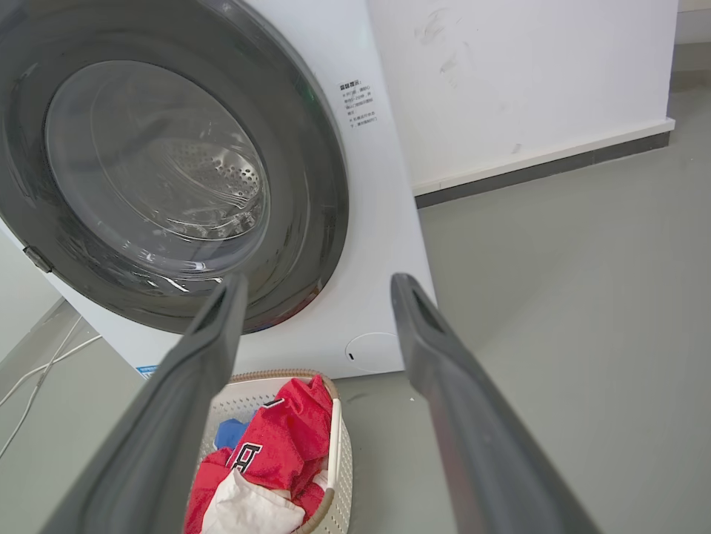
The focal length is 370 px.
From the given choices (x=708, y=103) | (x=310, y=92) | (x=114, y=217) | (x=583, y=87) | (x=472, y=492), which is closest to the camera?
(x=472, y=492)

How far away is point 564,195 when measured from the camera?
0.997 meters

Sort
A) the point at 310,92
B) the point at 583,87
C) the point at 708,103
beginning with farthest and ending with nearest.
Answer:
the point at 708,103, the point at 583,87, the point at 310,92

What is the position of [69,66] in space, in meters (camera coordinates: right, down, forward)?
(-0.308, -0.217, 0.352)

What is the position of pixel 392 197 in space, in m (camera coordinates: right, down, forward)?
(0.044, -0.087, 0.462)

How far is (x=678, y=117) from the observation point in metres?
1.123

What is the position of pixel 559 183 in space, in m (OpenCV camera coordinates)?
(0.544, -0.225, 1.043)

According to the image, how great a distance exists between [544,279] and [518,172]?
0.404m

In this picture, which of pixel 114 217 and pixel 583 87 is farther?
pixel 583 87

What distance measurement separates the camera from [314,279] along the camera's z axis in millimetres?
482

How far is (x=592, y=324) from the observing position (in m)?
0.694

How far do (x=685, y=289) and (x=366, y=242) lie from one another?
60.3cm

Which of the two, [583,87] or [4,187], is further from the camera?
[583,87]

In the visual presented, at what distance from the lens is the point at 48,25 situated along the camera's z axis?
1.021ft

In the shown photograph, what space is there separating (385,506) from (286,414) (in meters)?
0.198

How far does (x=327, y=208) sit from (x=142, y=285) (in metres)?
0.339

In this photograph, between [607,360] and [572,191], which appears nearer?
[607,360]

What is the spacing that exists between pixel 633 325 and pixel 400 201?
0.500m

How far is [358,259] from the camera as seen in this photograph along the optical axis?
1.712 feet

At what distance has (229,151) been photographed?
46.6 cm

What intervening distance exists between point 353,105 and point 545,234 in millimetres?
686

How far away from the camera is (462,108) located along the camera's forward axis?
97.1cm

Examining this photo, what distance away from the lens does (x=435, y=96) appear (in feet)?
3.123
